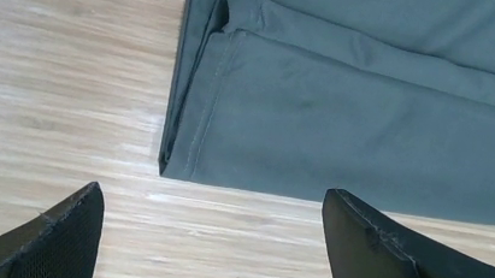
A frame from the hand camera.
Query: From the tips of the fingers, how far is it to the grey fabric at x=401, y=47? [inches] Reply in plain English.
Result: Right now, the grey fabric is 8.0 inches from the gripper tips.
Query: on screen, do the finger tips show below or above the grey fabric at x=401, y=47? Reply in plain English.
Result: The finger tips appear below the grey fabric at x=401, y=47 in the photo.
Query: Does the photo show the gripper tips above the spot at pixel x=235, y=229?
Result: Yes.
